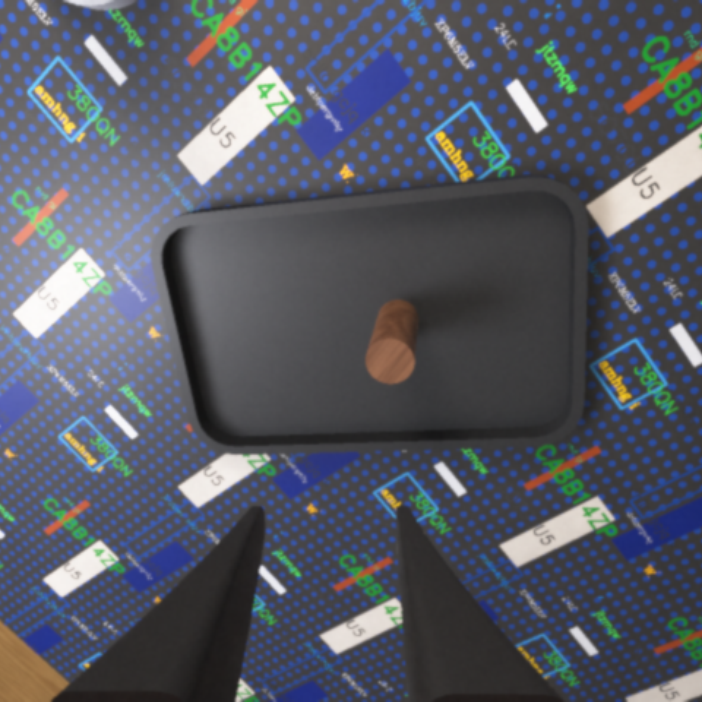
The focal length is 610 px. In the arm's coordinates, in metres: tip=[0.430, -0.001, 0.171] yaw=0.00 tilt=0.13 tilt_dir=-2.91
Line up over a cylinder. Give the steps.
Cylinder: pixel (394, 342)
Going straight down, the gripper lands at: (391, 290)
Gap right in the picture ≈ 0.006 m
Gap up in the picture ≈ -0.008 m
Picture right, in the arm's axes = (cos(yaw), sin(yaw)) = (cos(0.00), sin(0.00)) = (1.000, 0.000)
Picture up, in the arm's axes = (-sin(yaw), cos(yaw)) = (0.000, 1.000)
Move = gap right * picture right + gap up * picture up = 0.006 * (1.000, 0.000) + (-0.008) * (0.000, 1.000) = (0.006, -0.008) m
Target = tip + move = (0.430, -0.001) + (0.006, -0.008) = (0.436, -0.009) m
Distance to move = sqrt(0.006^2 + (-0.008)^2) = 0.010 m
Lined up already (within 0.02 m)? 0.010 < 0.02, so yes
